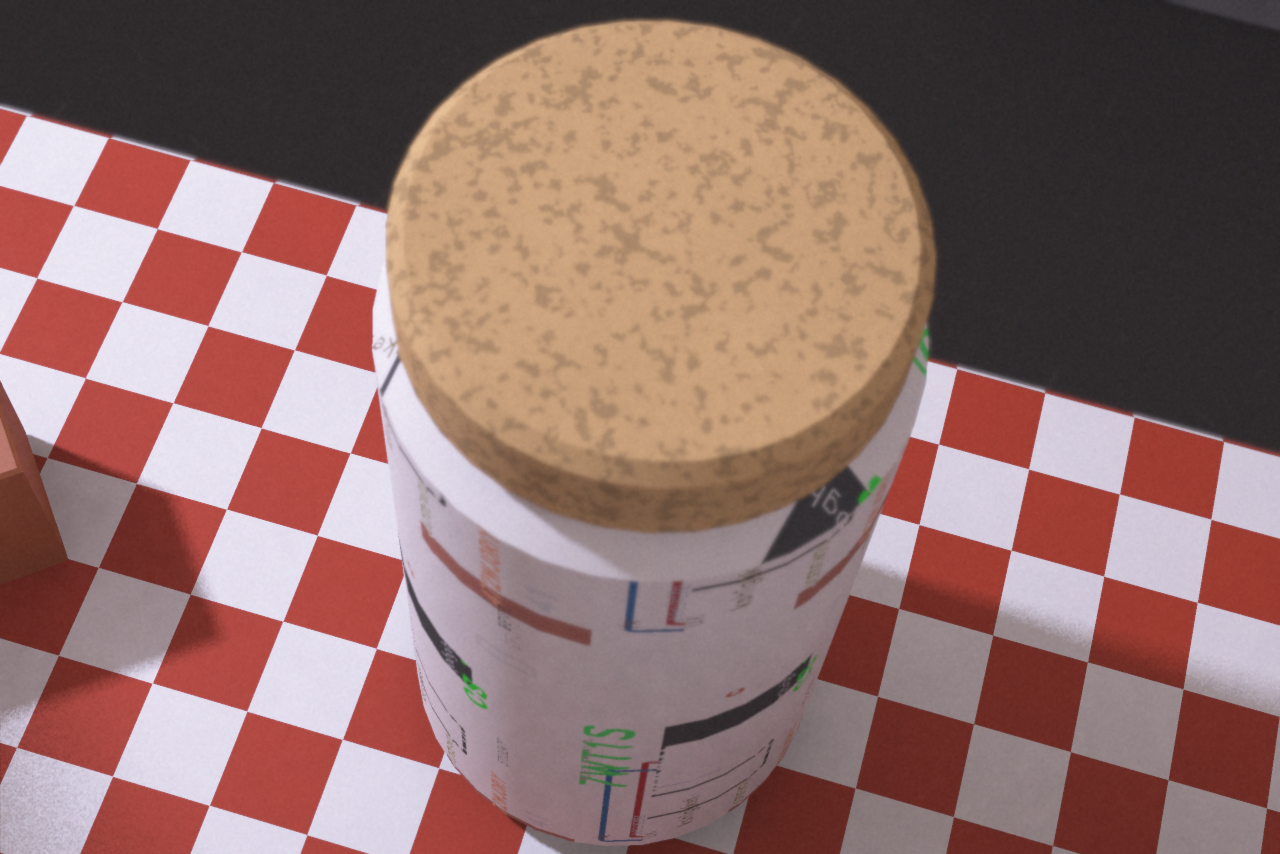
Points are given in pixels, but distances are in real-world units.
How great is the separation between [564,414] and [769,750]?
0.110 metres

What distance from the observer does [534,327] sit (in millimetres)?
201

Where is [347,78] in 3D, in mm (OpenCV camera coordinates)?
(-217, -258, 1459)

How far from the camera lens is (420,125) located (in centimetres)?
144.3

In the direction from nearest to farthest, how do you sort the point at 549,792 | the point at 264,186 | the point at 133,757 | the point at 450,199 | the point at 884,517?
the point at 450,199 < the point at 549,792 < the point at 133,757 < the point at 884,517 < the point at 264,186

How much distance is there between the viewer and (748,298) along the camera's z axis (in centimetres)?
20.4

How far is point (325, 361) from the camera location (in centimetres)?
34.7

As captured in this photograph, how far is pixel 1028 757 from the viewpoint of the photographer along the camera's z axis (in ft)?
1.052

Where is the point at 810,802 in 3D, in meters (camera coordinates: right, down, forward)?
(0.027, 0.060, 0.315)

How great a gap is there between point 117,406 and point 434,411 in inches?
5.93

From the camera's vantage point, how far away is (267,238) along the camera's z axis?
35.8 cm

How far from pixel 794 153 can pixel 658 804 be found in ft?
0.370

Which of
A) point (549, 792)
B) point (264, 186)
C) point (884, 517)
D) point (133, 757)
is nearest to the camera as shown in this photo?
point (549, 792)

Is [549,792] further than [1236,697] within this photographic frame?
No

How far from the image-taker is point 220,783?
31.2 cm

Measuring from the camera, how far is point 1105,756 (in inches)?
12.65

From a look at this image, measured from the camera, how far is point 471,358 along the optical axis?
199mm

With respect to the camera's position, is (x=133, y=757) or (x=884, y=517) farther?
(x=884, y=517)

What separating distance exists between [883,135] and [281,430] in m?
0.157

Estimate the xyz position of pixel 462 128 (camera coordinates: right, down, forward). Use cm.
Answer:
(-1.9, -3.2, 21.2)

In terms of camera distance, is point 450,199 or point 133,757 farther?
point 133,757

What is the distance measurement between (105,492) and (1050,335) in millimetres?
1124

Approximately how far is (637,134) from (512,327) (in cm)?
2.8
